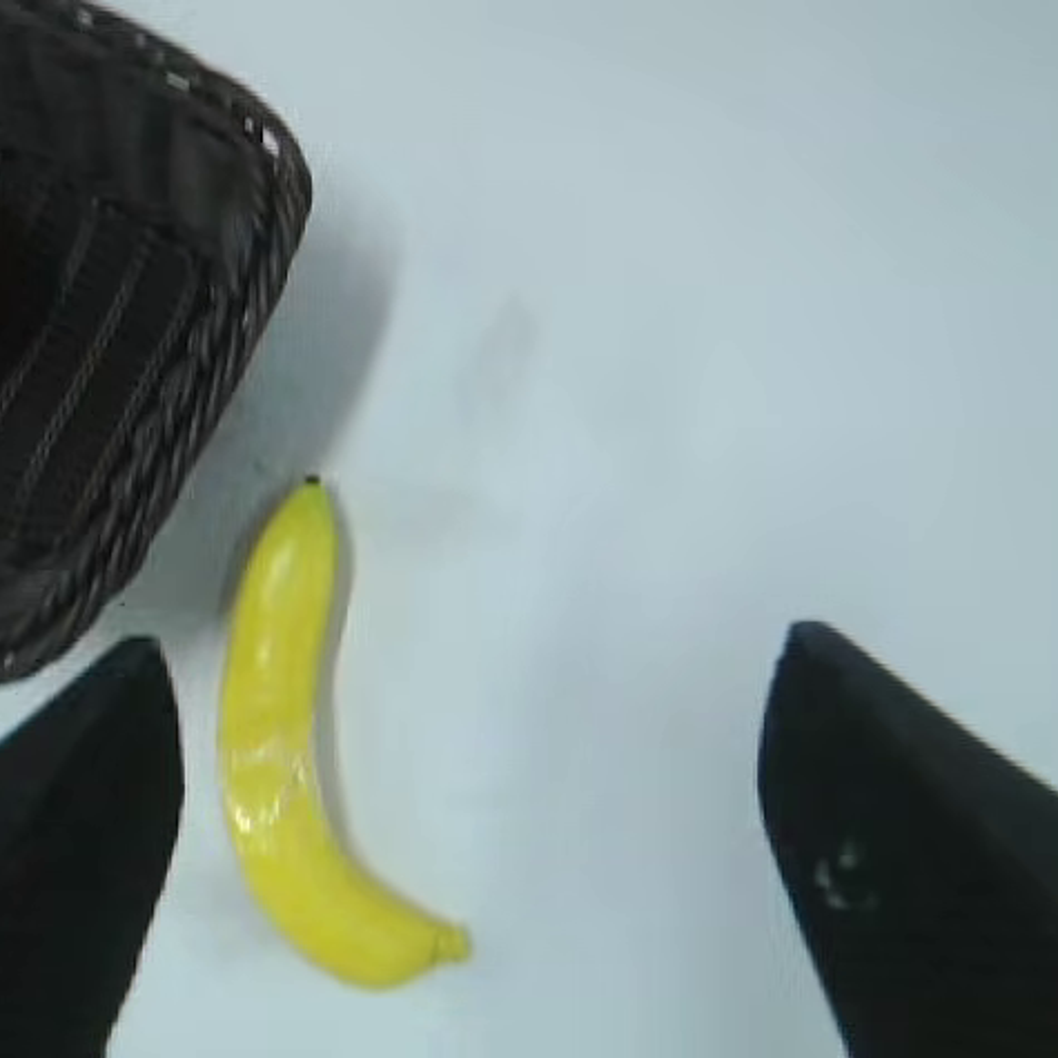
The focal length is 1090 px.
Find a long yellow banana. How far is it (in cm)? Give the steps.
Position in the image: (286, 747)
Edge pixels: (248, 560), (381, 988)
Size in the image = √((381 − 248)² + (988 − 560)²) = 448 px
Physical size ≈ 15.6 cm
Distance from the camera = focal length × physical size / size in the image = 1090 × 15.6 / 448 = 38.0 cm
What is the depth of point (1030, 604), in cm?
42.2
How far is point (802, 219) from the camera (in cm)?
42.2
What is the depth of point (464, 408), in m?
0.41
